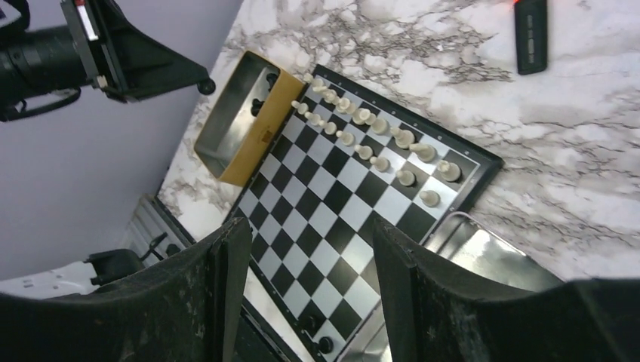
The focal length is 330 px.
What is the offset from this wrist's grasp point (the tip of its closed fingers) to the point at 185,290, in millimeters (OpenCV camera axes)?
(-27, 7, -72)

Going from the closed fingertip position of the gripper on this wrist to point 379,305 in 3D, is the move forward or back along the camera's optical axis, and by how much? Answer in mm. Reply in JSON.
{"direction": "forward", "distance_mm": 177}

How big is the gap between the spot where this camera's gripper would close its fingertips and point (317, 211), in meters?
0.25

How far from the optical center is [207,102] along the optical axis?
0.65 metres

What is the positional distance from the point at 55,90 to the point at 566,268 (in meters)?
0.48

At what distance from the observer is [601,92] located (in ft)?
0.88

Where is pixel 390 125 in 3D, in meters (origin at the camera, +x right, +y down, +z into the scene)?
(0.076, -0.064, 0.363)

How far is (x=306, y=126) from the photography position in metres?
0.44

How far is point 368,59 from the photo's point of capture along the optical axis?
42.4cm

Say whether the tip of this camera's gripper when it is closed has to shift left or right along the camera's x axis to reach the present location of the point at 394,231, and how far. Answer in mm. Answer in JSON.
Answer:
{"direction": "right", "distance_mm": 31}

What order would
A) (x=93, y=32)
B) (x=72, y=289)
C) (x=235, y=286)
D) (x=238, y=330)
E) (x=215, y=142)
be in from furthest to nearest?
(x=215, y=142) > (x=238, y=330) > (x=72, y=289) > (x=93, y=32) > (x=235, y=286)

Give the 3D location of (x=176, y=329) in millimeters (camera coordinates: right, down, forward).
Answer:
(-32, 33, 72)

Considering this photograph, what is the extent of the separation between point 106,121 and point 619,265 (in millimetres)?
761

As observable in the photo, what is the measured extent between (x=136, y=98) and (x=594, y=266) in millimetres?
431

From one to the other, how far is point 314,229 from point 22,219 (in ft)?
1.88

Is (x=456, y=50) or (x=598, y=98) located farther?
(x=456, y=50)

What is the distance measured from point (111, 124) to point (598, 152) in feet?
2.42

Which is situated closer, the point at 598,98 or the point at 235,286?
the point at 235,286

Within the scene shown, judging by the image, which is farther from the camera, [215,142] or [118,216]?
[118,216]

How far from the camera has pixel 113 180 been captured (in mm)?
672

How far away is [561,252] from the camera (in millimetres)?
261

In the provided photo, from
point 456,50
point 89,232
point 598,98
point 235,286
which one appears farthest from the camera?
point 89,232

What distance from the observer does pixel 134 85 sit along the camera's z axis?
0.32m

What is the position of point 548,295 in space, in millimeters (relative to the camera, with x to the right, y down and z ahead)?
(26, 13, 37)

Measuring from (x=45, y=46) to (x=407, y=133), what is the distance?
1.136 ft

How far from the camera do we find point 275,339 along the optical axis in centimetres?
41.9

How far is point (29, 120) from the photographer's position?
0.55m
